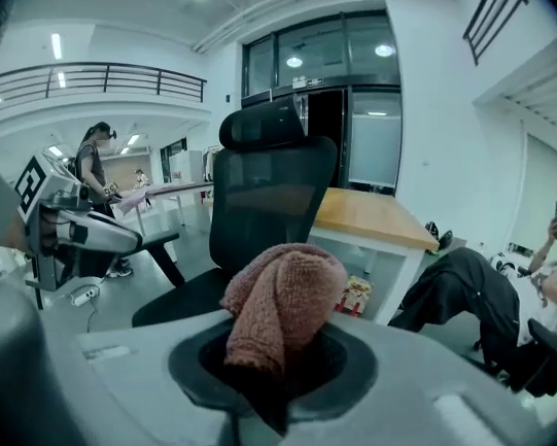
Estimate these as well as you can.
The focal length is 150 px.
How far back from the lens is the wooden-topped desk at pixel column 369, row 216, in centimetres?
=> 53.2cm, roughly.
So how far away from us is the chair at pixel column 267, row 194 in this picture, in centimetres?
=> Roughly 50.2cm.
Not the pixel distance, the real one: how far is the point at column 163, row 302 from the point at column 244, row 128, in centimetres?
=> About 70.7cm.
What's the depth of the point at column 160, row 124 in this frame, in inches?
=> That's 127.6in.
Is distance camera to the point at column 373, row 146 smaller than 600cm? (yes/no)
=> Yes
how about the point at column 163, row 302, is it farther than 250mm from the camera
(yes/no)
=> Yes
